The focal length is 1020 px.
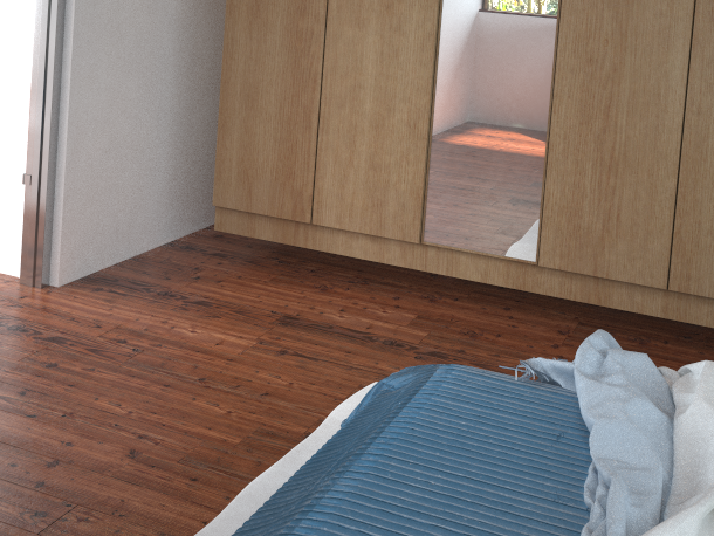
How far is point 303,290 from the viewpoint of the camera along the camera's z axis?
3.94 metres

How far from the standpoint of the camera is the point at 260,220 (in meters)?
4.10

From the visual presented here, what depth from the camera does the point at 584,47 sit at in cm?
341

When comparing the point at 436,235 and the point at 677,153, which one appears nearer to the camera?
the point at 677,153

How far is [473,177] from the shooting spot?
3.69 meters

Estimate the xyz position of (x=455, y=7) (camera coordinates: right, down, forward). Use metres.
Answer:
(0.36, -0.92, 3.56)

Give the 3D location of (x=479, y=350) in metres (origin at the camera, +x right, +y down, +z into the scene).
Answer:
(0.40, 0.26, 3.50)

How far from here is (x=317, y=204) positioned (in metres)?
3.95

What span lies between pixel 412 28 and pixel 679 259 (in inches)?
47.5

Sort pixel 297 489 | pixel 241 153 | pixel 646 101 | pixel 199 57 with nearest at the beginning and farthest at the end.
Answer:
pixel 297 489 → pixel 646 101 → pixel 241 153 → pixel 199 57

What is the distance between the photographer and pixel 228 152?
4049 millimetres

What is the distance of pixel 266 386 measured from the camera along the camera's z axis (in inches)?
122

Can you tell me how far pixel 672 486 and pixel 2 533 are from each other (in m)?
1.36

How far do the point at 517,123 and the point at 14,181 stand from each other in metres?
1.83

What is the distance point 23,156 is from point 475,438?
2.22 m

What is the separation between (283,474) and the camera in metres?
2.61

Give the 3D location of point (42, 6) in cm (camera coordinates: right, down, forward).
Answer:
(-110, -90, 347)

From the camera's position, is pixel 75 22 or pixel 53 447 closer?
pixel 53 447

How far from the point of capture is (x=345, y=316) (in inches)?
146

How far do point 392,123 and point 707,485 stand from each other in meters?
2.05

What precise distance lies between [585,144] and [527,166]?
227mm

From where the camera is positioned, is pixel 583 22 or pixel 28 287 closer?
pixel 583 22

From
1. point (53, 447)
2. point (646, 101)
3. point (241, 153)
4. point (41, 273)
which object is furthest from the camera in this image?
point (241, 153)
